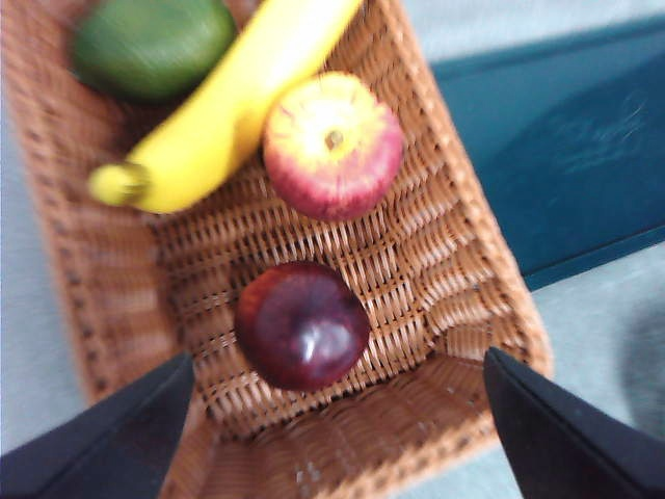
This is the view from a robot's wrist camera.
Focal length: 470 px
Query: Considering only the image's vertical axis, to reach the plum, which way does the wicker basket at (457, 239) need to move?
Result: down
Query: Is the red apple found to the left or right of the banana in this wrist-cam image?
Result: right
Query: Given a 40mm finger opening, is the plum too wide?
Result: yes
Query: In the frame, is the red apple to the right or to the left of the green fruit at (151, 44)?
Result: right
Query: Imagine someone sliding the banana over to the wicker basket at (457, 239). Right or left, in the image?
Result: right
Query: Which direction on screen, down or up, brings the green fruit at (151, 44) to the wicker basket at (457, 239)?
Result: down
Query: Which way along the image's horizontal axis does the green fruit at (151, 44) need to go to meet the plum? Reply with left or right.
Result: right
